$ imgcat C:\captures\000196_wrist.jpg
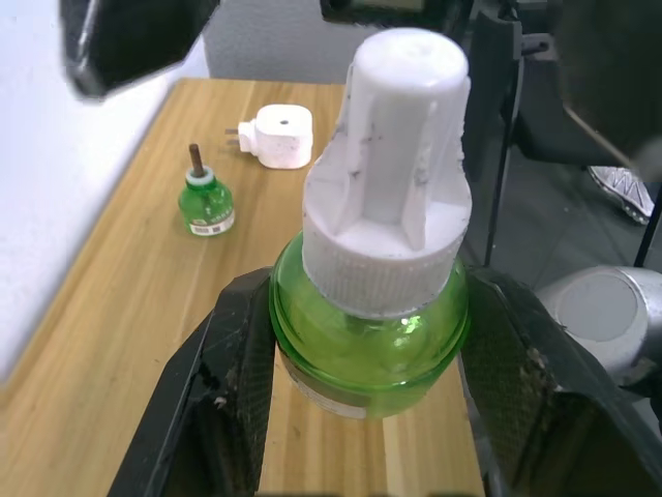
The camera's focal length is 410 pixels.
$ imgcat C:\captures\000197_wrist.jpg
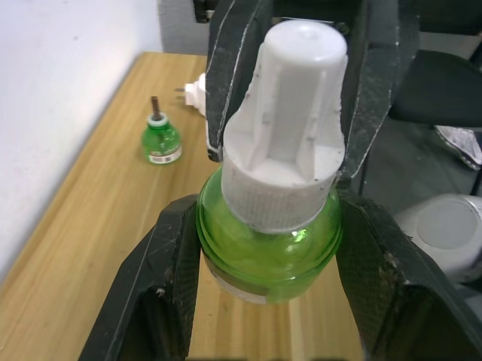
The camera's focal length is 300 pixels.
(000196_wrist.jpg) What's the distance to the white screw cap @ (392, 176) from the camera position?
5.6 centimetres
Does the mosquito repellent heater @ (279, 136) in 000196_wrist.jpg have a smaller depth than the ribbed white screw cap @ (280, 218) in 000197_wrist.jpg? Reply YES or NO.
NO
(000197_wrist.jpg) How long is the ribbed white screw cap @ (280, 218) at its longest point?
4.3 centimetres
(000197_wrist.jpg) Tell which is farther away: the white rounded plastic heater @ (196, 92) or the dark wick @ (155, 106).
the white rounded plastic heater
